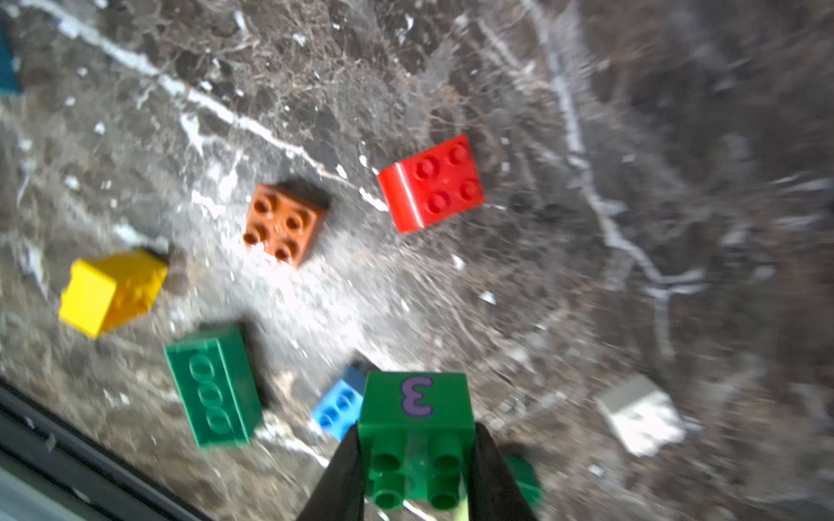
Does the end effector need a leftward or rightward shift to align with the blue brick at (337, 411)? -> left
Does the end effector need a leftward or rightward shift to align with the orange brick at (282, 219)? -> left
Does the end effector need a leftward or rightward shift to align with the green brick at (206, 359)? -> left
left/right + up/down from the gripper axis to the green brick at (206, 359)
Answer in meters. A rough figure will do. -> left: 0.12 meters, down: 0.03 meters
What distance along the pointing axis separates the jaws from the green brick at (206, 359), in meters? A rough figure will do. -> 0.06 meters
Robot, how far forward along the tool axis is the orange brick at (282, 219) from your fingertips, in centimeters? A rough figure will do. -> 8 centimeters
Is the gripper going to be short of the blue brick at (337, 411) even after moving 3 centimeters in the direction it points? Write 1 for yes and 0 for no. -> 1
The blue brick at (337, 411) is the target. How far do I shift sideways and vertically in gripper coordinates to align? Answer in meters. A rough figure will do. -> left: 0.05 meters, down: 0.06 meters
